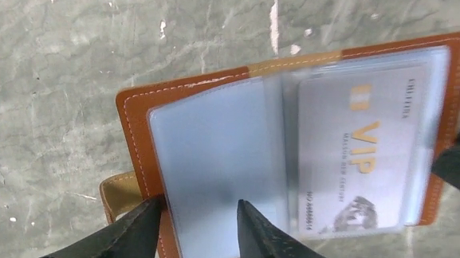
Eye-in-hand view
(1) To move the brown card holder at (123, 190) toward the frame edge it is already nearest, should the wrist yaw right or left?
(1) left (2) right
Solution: 2
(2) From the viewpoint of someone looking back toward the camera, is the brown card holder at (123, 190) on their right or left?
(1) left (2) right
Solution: 2
